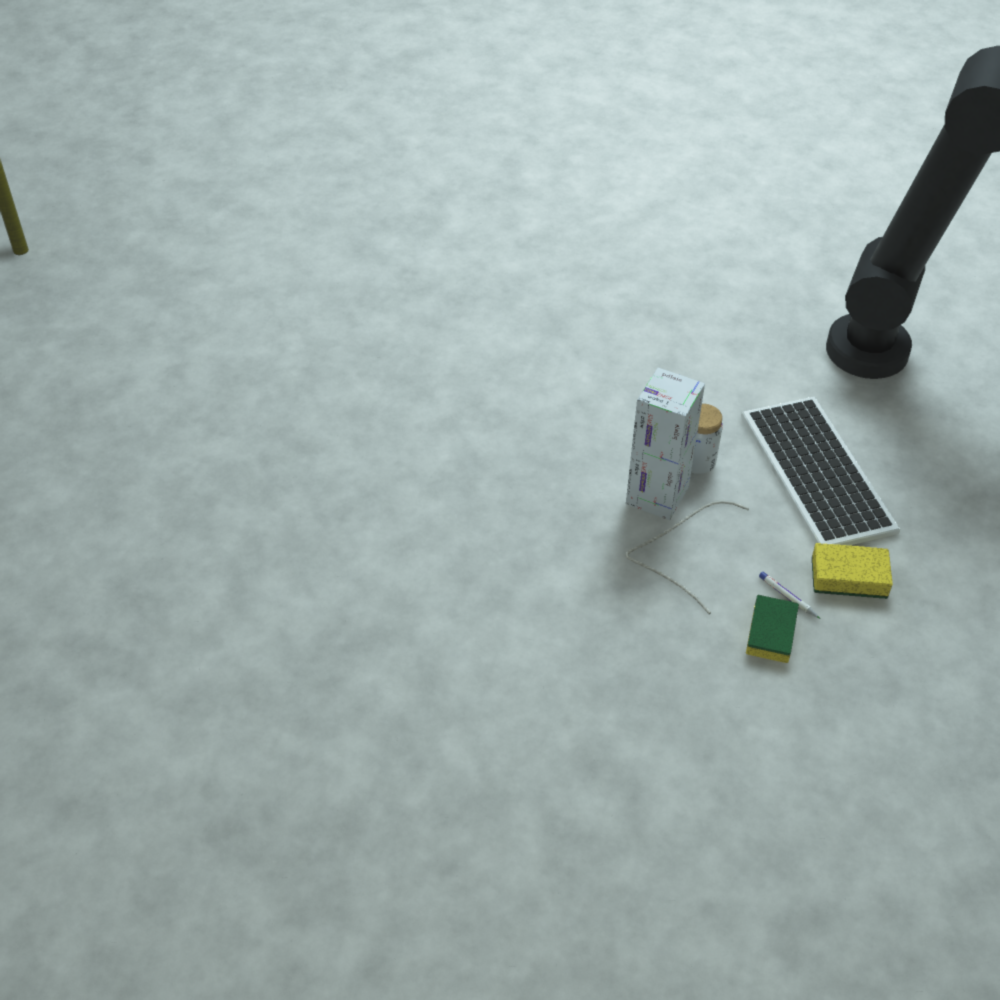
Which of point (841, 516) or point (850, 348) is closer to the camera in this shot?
point (841, 516)

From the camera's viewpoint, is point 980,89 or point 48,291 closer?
point 980,89

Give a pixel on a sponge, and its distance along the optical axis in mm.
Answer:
(772, 628), 1929 mm

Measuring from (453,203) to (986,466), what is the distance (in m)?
1.101

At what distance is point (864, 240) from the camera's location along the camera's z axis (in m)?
2.560

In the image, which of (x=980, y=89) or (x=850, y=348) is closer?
(x=980, y=89)

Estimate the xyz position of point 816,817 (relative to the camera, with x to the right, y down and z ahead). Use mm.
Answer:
(406, 407, 1760)

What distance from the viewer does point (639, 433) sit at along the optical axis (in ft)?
6.545

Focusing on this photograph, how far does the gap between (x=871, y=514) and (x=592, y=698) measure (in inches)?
21.38

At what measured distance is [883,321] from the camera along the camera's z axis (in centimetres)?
222.3

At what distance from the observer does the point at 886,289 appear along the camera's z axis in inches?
85.75

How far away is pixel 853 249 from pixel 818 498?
0.658 m

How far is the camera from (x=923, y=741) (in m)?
1.836

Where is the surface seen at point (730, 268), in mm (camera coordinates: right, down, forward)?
(420, -422, 2503)

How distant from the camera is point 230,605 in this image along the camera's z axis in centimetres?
198.2

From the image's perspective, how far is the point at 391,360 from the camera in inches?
91.84

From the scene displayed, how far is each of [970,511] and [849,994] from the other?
2.682ft

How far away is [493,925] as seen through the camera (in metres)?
1.660
